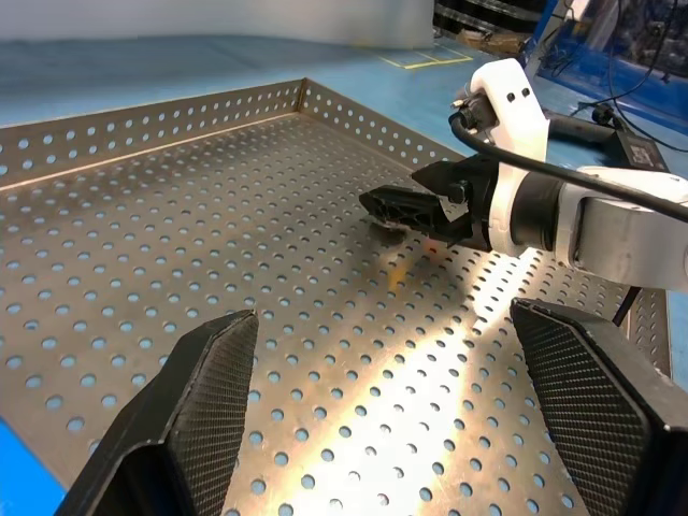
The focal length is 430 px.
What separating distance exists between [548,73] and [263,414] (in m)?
1.19

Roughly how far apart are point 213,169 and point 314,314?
17.1 centimetres

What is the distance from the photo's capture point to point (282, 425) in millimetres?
191

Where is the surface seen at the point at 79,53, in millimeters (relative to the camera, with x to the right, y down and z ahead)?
(-296, -233, 465)

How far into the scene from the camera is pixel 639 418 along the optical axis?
0.06 m

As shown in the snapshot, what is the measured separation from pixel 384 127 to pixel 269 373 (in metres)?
0.31

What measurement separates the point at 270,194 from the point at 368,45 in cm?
65.6

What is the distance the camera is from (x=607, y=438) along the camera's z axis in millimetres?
69

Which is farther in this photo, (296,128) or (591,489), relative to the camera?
(296,128)

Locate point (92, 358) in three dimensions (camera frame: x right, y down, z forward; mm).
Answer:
(-116, 45, 194)

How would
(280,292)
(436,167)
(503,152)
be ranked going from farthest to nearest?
(436,167), (280,292), (503,152)

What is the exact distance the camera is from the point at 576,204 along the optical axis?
0.23 meters

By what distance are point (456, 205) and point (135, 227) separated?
210 mm

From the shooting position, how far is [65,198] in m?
0.28

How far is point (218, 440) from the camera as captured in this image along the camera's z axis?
0.251 feet

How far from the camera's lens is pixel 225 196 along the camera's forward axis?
12.70 inches

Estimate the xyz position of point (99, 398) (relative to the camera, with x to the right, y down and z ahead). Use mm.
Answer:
(-106, 59, 181)

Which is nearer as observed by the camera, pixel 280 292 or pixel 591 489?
pixel 591 489

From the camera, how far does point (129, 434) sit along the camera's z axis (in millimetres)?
61

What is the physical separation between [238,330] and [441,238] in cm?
23.3

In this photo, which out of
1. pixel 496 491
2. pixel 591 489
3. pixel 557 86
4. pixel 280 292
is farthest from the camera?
pixel 557 86

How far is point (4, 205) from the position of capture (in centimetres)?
25.7

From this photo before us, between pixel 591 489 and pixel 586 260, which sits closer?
pixel 591 489
